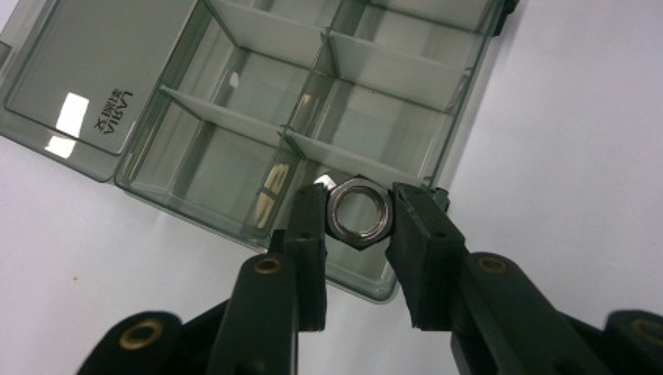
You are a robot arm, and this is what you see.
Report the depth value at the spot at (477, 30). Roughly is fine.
7 inches
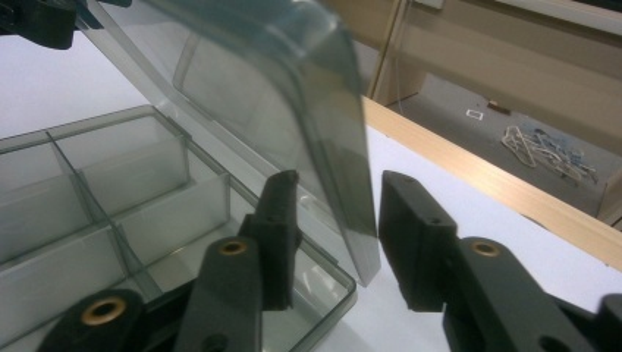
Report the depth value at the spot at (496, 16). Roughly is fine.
49 inches
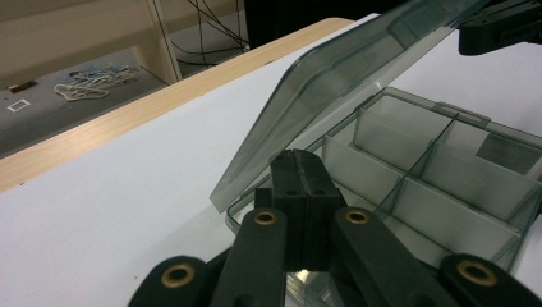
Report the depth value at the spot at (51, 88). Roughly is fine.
72 inches
